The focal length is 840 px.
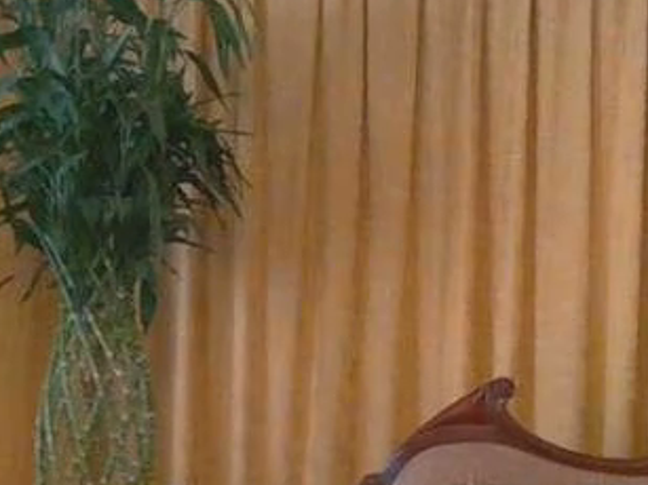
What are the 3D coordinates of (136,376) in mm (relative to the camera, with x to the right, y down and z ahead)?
(-474, 340, 2087)

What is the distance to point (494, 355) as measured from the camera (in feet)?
8.388

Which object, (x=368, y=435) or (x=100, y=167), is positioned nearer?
(x=100, y=167)

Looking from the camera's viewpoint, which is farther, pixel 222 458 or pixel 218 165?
pixel 222 458

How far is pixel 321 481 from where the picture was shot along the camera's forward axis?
104.79 inches

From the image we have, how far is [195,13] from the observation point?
2.814 m

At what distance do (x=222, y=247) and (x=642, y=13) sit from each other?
149.1 cm

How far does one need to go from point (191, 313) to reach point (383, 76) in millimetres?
988

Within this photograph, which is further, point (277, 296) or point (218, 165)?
point (277, 296)

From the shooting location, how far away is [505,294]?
2548mm

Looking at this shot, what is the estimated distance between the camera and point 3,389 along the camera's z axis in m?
2.832

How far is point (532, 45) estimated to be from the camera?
2.615 m

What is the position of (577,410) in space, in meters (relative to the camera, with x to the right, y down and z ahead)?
(0.768, 0.509, 2.472)

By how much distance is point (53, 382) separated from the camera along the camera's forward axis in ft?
6.729

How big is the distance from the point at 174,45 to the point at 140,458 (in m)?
1.096

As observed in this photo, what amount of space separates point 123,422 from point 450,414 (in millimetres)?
814

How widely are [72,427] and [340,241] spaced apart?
3.416 feet

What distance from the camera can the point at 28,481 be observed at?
2769 millimetres

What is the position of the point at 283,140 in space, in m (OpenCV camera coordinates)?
(-0.129, -0.328, 2.744)

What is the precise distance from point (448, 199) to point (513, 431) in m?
0.855

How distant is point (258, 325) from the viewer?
8.905ft
